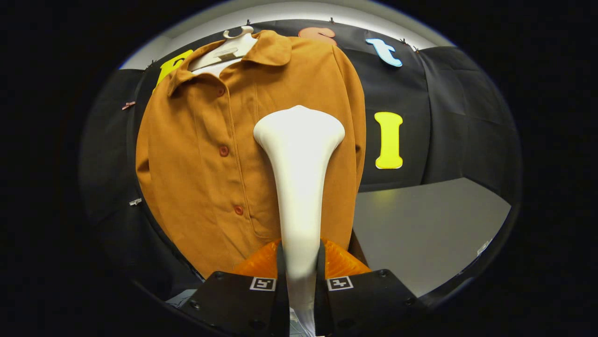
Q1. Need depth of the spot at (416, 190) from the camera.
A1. 0.301 m.

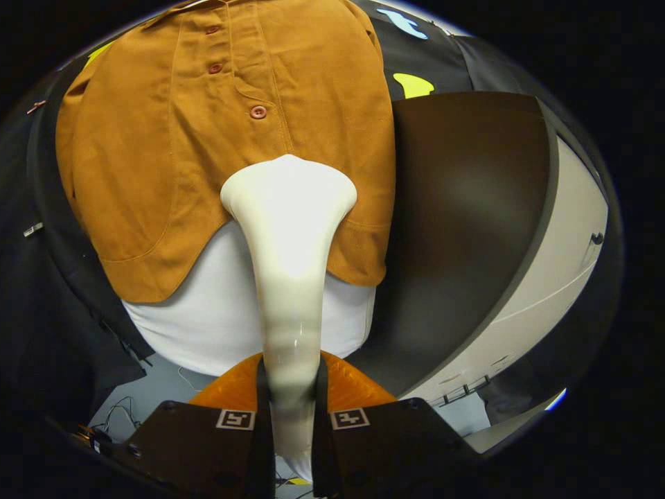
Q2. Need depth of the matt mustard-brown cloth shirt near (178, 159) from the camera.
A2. 0.156 m.

